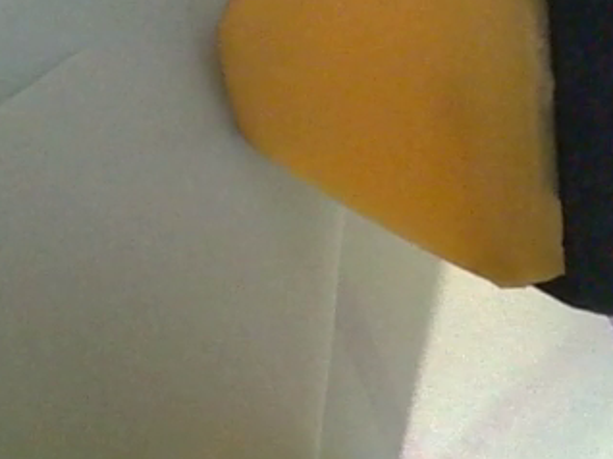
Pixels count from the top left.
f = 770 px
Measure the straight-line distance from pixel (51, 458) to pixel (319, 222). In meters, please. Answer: 0.039 metres
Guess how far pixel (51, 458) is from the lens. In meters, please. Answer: 0.074 metres
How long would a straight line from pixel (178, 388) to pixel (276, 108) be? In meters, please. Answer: 0.031 metres
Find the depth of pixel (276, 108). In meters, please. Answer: 0.076 metres
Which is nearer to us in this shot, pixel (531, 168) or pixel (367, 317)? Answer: pixel (531, 168)
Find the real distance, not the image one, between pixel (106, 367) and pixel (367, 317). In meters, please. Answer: 0.033 metres
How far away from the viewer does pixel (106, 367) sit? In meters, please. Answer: 0.077 metres
